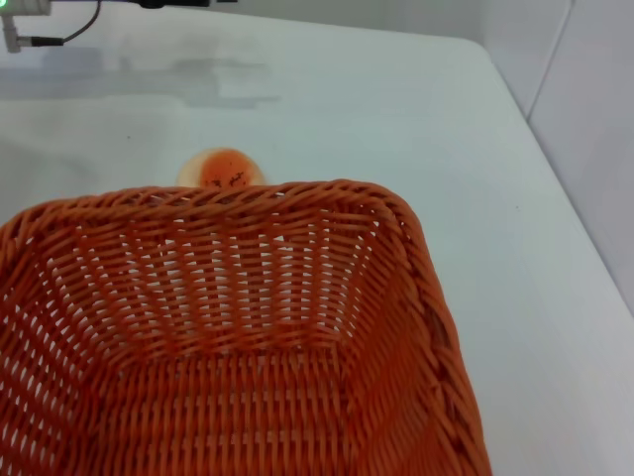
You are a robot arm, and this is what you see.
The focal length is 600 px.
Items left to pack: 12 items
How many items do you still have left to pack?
I have 12 items left to pack.
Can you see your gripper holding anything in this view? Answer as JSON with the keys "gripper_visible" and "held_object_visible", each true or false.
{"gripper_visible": false, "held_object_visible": false}
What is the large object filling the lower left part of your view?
It is an empty reddish-brown woven basket.
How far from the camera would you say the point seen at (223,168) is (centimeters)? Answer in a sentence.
The estimated depth of the point seen at (223,168) from the camera is 41.8cm.
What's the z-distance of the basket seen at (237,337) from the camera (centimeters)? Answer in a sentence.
Measured from the camera, the basket seen at (237,337) is 34.7cm away.
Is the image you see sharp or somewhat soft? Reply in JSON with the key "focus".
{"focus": "somewhat soft"}
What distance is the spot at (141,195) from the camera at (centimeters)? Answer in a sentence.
In this image, the depth of the spot at (141,195) is roughly 29.0cm.
